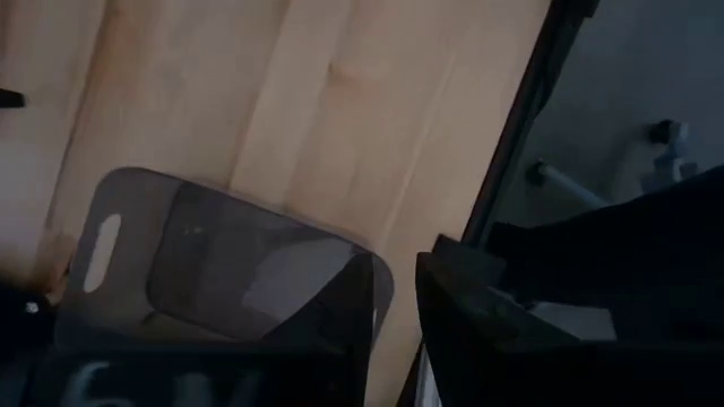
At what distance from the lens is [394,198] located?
316mm

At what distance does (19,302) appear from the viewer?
302 millimetres

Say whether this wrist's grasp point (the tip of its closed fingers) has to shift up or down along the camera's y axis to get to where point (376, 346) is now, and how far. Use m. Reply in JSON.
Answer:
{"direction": "down", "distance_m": 0.108}

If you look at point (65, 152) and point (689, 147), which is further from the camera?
point (689, 147)

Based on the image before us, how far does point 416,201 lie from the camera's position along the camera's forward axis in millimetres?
317

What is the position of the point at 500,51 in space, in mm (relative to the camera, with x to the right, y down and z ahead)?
(112, -129, 300)

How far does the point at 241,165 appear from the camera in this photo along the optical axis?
312 millimetres

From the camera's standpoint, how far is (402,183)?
0.32 metres

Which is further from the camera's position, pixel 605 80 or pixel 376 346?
pixel 605 80

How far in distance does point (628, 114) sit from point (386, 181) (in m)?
1.14

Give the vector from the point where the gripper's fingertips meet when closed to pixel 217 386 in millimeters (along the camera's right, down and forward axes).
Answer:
(-24, -2, -75)

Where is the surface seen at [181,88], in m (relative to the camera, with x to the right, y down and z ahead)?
(-0.152, -0.099, 0.303)

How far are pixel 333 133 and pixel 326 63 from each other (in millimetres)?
57

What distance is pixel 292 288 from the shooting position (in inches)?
12.79

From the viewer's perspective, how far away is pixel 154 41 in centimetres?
29.8

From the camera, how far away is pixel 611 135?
3.613 ft

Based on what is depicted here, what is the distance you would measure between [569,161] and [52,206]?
47.35 inches

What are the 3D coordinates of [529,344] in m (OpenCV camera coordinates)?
(0.026, 0.022, 0.057)

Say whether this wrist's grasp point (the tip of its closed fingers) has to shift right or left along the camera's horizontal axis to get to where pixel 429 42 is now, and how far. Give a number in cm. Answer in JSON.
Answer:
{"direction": "right", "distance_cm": 4.3}

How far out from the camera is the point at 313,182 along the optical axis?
0.31 meters

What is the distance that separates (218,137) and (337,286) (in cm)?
26.8

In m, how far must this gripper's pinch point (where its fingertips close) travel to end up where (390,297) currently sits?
0.23

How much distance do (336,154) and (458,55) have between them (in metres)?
0.13

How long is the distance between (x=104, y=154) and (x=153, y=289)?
124mm
